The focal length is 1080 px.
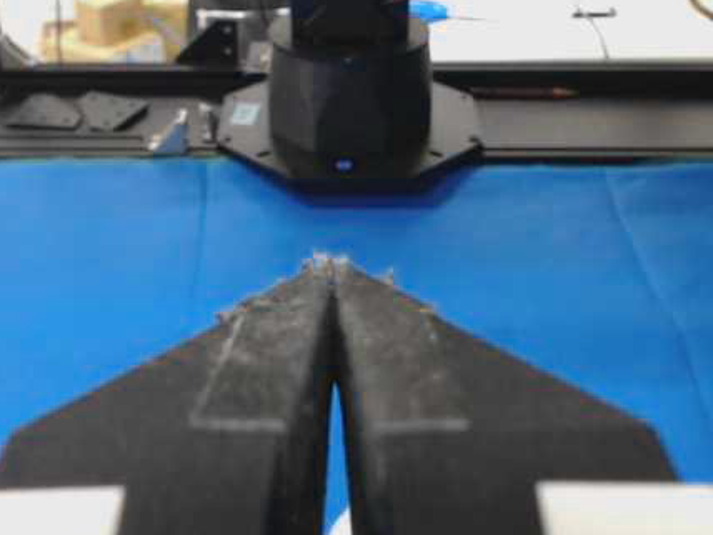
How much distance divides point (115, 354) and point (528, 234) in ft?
0.924

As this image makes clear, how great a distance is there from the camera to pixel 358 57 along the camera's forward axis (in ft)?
2.410

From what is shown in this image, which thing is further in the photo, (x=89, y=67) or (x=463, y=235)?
(x=89, y=67)

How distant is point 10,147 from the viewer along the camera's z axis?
81.0cm

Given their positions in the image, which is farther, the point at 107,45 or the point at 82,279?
the point at 107,45

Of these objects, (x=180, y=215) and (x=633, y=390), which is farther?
(x=180, y=215)

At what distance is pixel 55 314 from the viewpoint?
0.629 metres

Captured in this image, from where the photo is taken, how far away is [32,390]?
1.872 ft

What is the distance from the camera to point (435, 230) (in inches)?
28.22

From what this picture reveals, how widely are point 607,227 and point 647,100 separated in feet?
0.792

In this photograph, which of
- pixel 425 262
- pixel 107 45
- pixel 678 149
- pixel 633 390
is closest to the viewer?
pixel 633 390

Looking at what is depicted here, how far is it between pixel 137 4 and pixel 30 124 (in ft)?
6.755

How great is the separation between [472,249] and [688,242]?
143mm

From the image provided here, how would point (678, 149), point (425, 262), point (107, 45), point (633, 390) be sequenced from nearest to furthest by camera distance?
1. point (633, 390)
2. point (425, 262)
3. point (678, 149)
4. point (107, 45)

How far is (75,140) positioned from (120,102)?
69 millimetres

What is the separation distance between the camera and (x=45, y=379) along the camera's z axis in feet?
1.899

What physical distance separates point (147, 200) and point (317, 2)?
179 mm

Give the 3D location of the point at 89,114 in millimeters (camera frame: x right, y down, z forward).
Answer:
(-214, -123, 860)

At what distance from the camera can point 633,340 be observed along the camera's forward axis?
0.618 metres

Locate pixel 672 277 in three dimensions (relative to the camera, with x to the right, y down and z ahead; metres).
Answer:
(0.195, 0.006, 0.675)

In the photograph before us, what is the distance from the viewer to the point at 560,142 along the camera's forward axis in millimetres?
849

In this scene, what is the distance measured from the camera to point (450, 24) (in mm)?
1193

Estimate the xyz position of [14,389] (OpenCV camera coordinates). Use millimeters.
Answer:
(-181, 65, 572)
